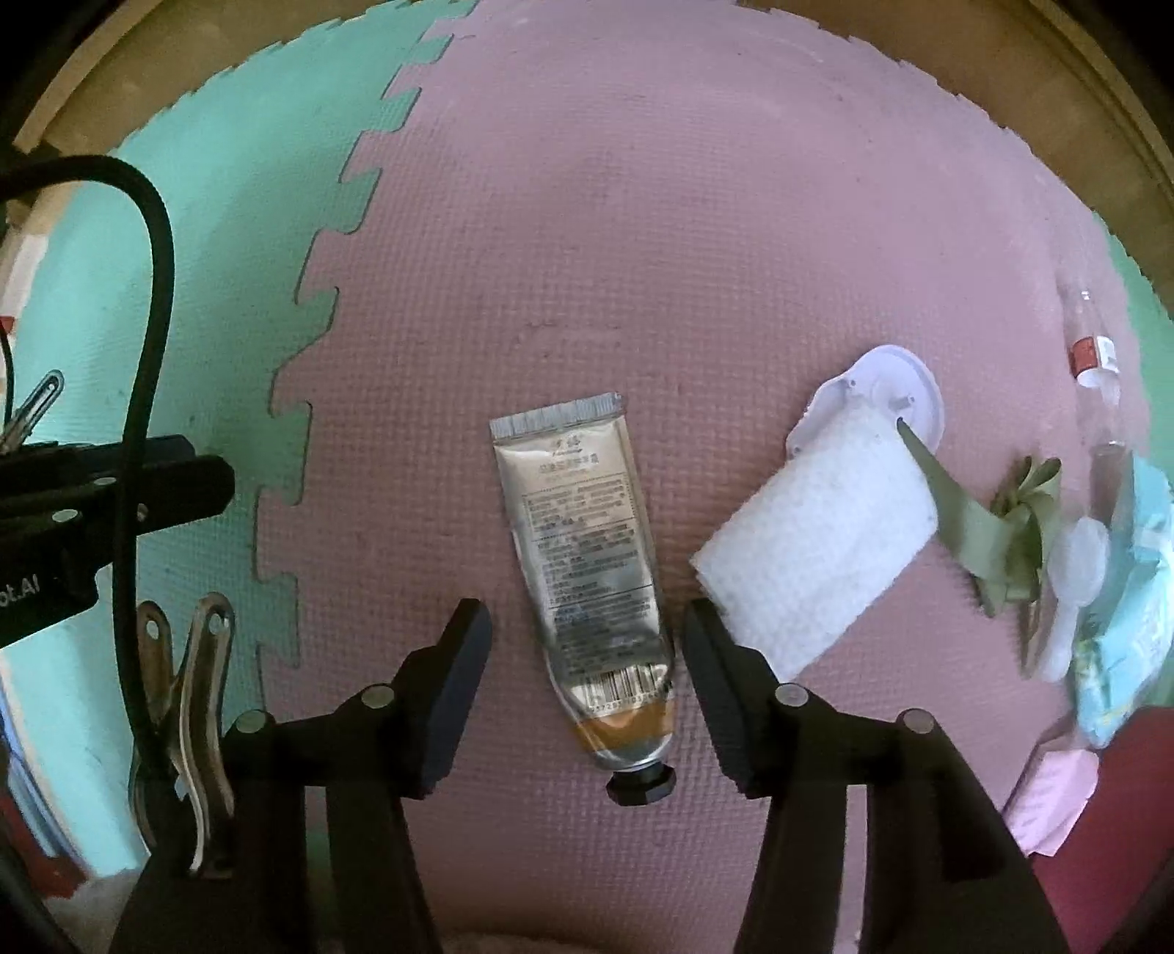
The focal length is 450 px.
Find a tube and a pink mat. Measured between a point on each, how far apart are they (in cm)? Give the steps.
Tube: pixel (587, 565), depth ≈ 11.0 cm
Pink mat: pixel (660, 219), depth ≈ 11.8 cm
Difference in the image plane ≈ 10.3 cm
Depth difference = 11.8 - 11.0 = 0.8 cm
Total distance = √(difference in the image plane² + depth difference²) = √(10.3² + 0.8²) = 10.3 cm
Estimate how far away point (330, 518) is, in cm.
11.4
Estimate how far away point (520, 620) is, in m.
0.112
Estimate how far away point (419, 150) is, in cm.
12.0
